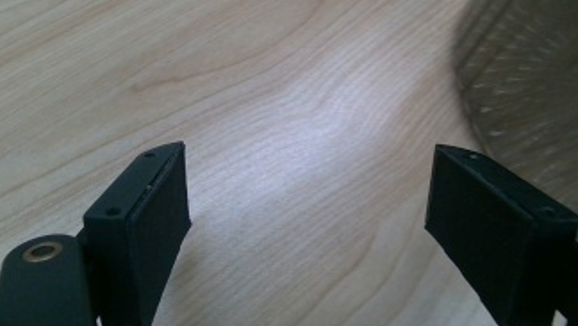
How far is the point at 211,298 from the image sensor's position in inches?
4.59

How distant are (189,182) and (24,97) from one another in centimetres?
6.9

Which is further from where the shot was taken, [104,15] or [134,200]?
[104,15]

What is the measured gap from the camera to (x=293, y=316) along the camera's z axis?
118 millimetres

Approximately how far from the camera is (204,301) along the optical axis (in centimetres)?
11.6

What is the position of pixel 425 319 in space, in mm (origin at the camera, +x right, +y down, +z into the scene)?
(42, 49, 123)

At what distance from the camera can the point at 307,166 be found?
0.454 ft

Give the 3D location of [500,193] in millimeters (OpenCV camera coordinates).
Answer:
(41, 6, 77)

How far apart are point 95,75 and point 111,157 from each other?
0.115 ft

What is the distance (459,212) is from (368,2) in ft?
0.397

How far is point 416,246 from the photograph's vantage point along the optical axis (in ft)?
0.434

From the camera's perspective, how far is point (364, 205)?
0.445ft

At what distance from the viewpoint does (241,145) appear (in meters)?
0.138

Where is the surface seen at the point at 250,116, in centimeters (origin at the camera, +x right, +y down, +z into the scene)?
(-1.4, -1.7, 14.3)

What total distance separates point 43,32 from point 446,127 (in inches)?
6.38

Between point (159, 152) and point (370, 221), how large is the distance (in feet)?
0.247

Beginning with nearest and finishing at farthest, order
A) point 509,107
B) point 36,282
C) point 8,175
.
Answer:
point 36,282
point 8,175
point 509,107

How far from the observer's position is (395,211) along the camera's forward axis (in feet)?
0.447

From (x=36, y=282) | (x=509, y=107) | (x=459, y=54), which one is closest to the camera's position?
(x=36, y=282)

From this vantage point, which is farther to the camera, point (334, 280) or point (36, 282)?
point (334, 280)

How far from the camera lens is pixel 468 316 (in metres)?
0.126

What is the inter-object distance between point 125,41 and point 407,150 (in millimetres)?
117

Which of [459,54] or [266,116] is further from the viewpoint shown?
[459,54]
